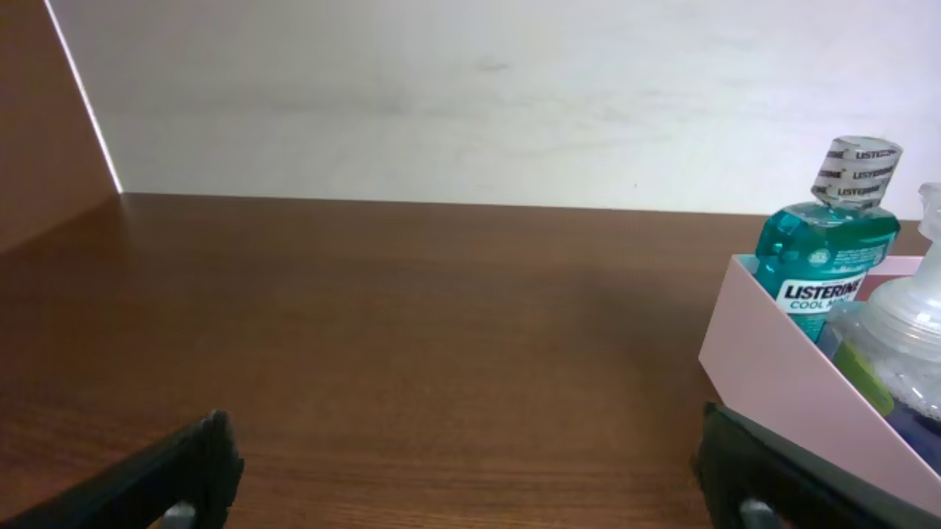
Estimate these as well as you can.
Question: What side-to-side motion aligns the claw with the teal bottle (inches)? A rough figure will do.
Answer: Right by 8 inches.

